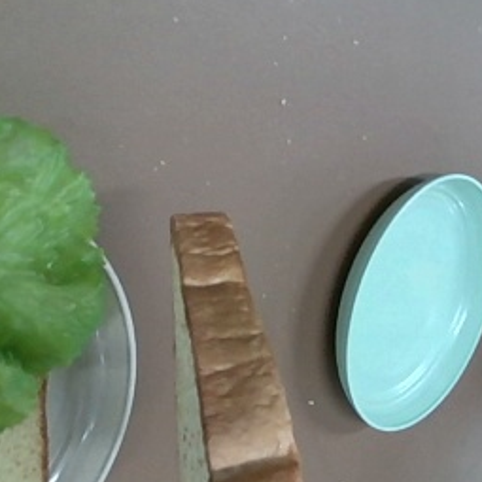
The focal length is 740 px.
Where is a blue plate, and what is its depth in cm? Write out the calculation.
Position in the image: (426, 271)
Opposite edges: (370, 423), (463, 175)
Span in the image = √((463 − 370)² + (423 − 175)²) = 265 px
Actual span ≈ 19.7 cm
Depth = focal length × actual span / span in the image = 740 × 19.7 / 265 = 55.0 cm
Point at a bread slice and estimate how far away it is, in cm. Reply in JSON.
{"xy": [241, 464], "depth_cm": 13.2}
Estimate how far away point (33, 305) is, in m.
0.286
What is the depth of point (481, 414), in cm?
75.6
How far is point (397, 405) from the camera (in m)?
0.582
